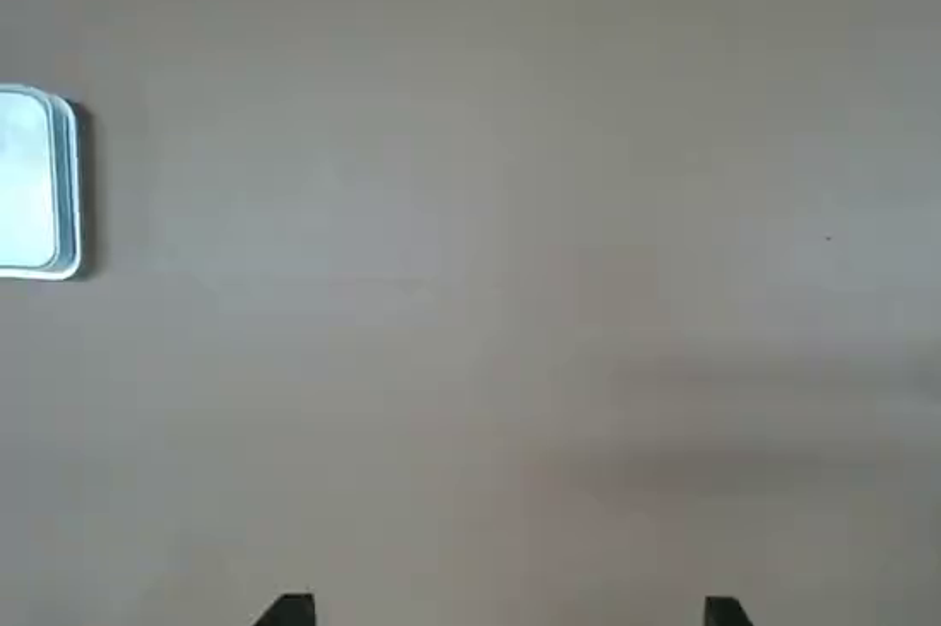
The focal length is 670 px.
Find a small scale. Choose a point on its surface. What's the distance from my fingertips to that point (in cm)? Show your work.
Where the fingertips would meet: pixel (515, 606), depth ~ 15.6 cm
Small scale: pixel (35, 206), depth ~ 55.0 cm
Ahead = object depth - fingertip depth = 55.0 - 15.6 = 39.4 cm
Right of the fingertips ~ -42.2 cm
Down from the fingertips ~ -20.5 cm
Distance = sqrt(ahead**2 + right**2 + down**2) = sqrt(39.4**2 + (-42.2)**2 + (-20.5)**2) = 61.3 cm
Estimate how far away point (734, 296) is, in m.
0.609
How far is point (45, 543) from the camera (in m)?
0.606
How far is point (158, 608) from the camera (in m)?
0.619
